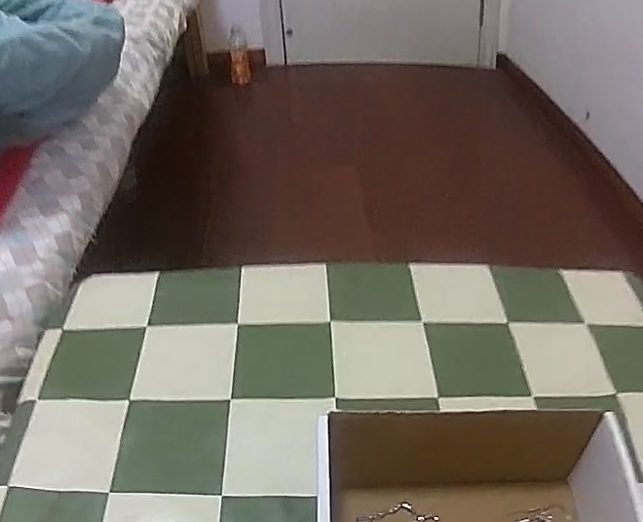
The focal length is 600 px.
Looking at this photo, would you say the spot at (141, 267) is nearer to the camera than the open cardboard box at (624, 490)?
No.
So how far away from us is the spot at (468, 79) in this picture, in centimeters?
233.3 centimeters.
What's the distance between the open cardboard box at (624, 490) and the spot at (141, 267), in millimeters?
1172 millimeters.
